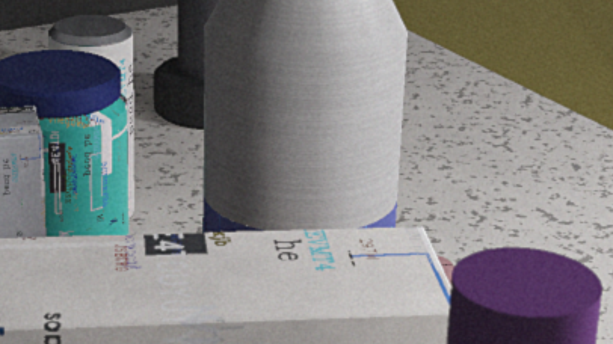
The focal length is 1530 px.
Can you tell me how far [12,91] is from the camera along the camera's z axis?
82.1 centimetres

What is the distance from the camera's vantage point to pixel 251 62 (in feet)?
2.06

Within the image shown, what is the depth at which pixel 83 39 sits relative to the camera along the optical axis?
94.7 centimetres

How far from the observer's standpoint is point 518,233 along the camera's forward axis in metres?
1.02

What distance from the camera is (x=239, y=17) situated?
63.6cm

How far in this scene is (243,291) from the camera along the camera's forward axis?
487 millimetres

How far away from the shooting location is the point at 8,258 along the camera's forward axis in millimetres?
503

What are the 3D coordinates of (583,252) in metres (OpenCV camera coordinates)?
(0.180, 0.053, 0.998)

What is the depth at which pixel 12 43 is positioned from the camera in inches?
52.70

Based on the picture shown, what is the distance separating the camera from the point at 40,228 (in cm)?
71.4
